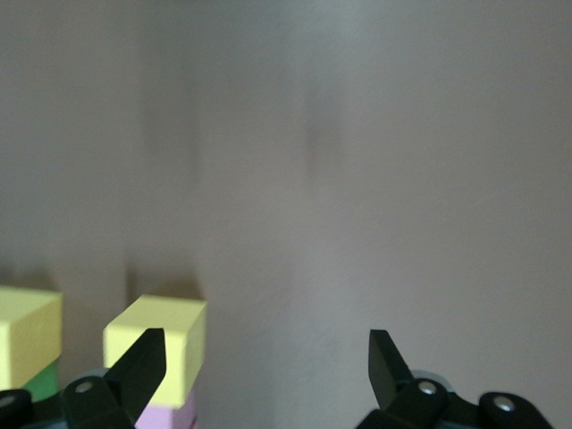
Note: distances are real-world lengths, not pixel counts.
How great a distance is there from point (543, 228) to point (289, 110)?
0.804ft

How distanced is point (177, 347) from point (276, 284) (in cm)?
9.9

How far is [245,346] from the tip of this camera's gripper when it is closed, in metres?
0.17

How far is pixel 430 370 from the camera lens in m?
0.32

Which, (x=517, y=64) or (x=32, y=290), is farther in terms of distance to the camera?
(x=32, y=290)

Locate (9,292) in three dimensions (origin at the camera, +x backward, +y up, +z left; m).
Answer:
(-0.304, -0.066, 0.247)

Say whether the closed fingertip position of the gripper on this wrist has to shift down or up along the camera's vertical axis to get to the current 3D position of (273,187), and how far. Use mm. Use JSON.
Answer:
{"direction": "up", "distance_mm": 89}

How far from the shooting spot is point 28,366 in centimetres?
28.1

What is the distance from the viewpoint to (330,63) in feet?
0.93

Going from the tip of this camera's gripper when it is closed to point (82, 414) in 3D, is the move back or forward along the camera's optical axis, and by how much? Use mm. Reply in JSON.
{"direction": "back", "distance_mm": 76}

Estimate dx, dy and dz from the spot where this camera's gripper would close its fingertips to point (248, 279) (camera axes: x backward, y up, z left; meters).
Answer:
(-0.146, 0.008, 0.026)

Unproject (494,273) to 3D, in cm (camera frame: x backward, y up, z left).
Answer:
(-30.8, -5.0, -18.4)

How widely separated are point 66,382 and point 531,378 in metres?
0.44

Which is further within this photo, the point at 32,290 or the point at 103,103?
the point at 32,290

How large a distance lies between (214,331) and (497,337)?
261 mm

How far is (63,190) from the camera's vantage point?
30.0 cm

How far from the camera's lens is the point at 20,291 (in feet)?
1.01

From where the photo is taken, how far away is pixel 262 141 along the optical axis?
29.3 centimetres

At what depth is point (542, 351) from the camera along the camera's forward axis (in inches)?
12.50

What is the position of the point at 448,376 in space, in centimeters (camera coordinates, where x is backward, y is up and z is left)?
(-32.2, -14.8, -14.9)

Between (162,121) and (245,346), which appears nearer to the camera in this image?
(162,121)

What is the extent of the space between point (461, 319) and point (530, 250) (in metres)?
0.09

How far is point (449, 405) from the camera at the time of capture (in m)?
0.10

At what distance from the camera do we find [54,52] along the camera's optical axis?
0.931 ft

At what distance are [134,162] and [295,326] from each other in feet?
0.67
